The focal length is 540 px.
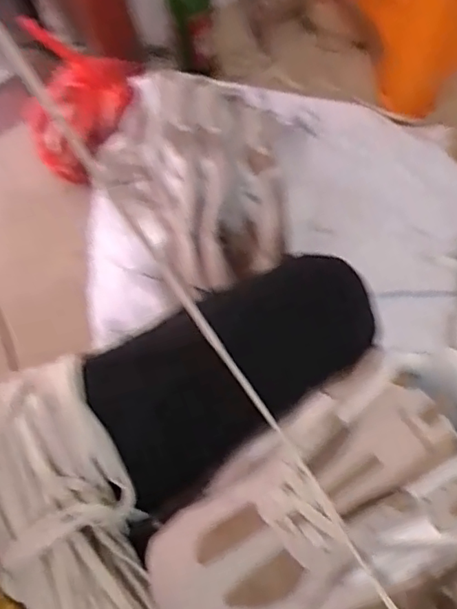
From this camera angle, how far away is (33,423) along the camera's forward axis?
1.218 ft

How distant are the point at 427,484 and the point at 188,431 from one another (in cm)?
18.0

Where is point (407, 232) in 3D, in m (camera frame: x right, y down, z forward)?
(0.260, -0.099, 0.775)

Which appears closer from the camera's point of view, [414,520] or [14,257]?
[414,520]

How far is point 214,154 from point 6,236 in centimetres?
39.1

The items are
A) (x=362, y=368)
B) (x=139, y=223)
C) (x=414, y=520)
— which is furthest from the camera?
(x=139, y=223)

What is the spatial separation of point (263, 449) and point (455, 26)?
2.629 feet

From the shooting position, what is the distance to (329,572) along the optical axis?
0.322 m

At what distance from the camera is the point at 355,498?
0.327 meters

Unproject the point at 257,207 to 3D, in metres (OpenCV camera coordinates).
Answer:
(0.036, -0.104, 0.634)

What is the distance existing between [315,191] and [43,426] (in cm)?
53.7

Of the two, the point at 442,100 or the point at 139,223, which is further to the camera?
the point at 442,100

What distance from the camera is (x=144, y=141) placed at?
26.78 inches

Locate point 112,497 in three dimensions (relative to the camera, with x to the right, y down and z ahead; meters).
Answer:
(-0.079, 0.137, 0.374)

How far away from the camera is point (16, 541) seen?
0.341 m

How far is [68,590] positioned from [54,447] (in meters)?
0.092

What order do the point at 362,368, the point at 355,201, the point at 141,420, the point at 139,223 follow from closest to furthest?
1. the point at 362,368
2. the point at 141,420
3. the point at 139,223
4. the point at 355,201

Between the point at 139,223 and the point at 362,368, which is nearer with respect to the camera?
the point at 362,368

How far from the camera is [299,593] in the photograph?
12.53 inches

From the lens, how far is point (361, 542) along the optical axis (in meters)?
0.322

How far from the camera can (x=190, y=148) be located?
63.3 centimetres

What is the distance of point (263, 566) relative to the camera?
0.312 m

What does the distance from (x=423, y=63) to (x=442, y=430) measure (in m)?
0.759
